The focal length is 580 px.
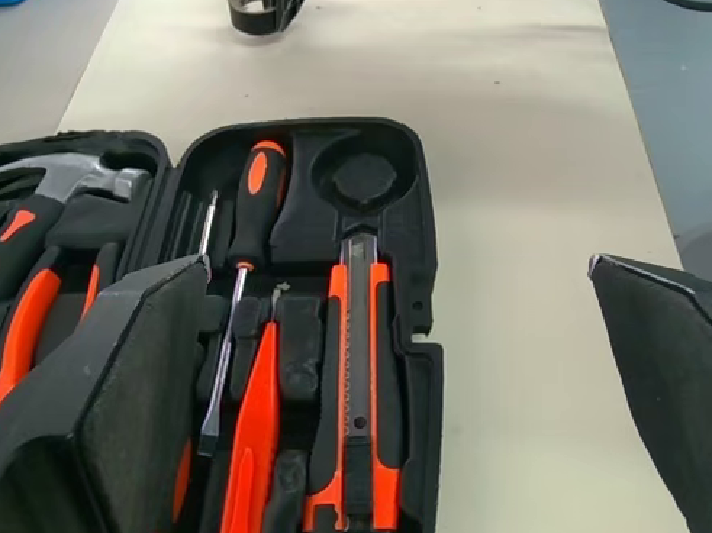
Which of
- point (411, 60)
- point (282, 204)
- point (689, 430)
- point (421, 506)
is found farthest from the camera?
point (411, 60)

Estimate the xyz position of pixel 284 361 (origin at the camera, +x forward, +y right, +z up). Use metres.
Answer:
(0.258, -0.031, -0.042)

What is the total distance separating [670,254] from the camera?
11.11 inches

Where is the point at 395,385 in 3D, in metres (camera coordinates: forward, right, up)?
(0.247, 0.017, -0.051)

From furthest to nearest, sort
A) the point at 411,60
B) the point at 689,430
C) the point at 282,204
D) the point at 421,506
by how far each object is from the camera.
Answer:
the point at 411,60 > the point at 282,204 > the point at 421,506 > the point at 689,430

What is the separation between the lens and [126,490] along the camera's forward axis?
6.9 centimetres

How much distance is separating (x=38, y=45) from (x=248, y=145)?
25.8 cm

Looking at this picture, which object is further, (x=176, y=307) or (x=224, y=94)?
(x=224, y=94)

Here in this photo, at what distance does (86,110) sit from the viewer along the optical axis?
405mm

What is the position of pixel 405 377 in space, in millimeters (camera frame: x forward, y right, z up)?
(247, 21, -47)

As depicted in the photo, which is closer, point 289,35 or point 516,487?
point 516,487

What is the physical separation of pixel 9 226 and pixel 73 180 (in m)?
0.04

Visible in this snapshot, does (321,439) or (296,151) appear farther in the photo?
(296,151)

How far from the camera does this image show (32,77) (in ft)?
1.44

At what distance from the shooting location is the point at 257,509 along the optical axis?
22.6 cm

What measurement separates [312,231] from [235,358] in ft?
0.24

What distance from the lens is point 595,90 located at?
345 millimetres

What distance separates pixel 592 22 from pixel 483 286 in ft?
0.71

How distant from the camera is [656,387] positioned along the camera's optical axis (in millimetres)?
82

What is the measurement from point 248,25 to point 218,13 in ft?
0.17

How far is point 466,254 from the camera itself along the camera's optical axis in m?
0.30

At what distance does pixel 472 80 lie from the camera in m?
0.36

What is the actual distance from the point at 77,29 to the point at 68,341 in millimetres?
485
